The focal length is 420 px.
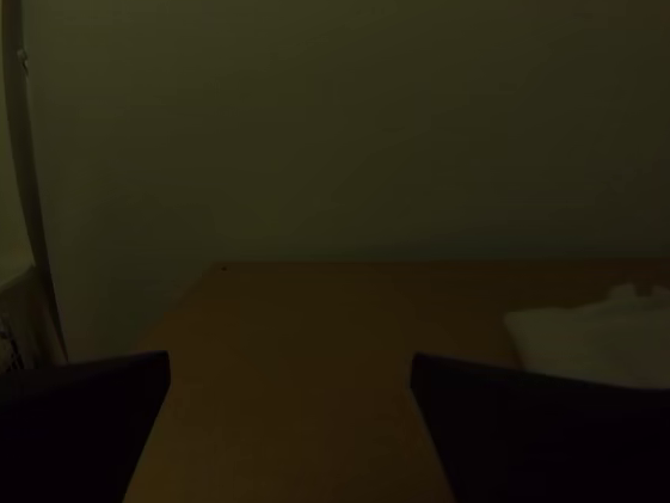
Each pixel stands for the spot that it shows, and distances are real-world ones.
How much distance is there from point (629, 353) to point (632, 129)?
1.300ft

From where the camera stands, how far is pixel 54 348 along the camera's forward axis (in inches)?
28.67

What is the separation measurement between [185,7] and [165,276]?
1.375 ft

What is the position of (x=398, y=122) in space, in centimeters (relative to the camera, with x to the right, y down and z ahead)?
(8.6, -17.0, 52.4)

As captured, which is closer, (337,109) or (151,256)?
(337,109)

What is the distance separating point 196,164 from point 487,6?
467 millimetres

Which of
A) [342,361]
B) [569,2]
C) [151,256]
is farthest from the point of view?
[151,256]

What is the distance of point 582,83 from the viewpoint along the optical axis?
18.86 inches

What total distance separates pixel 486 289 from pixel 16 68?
828 mm

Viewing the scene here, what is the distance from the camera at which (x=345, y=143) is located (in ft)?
1.765

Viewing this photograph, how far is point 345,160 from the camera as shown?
54.6 centimetres

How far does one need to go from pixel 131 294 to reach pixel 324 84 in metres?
0.465

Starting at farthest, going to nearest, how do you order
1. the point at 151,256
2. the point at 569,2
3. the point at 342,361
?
the point at 151,256, the point at 569,2, the point at 342,361

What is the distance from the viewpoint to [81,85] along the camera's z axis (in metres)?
0.522

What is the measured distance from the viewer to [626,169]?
1.685 ft

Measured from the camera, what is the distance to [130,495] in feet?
0.637

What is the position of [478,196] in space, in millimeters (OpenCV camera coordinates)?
(201, -76, 551)

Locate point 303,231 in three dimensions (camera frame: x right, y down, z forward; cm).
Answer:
(-4.4, -2.9, 58.5)

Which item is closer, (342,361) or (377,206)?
(342,361)

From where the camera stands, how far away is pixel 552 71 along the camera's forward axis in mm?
479

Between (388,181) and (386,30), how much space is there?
0.204 metres

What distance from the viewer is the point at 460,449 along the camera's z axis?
0.080 meters

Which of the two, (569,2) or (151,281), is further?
(151,281)
